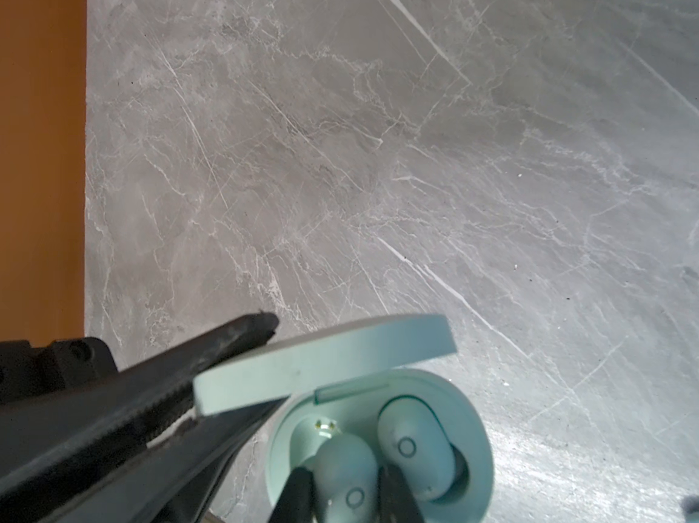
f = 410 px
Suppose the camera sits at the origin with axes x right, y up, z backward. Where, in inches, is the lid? -0.1, -0.7, -2.9
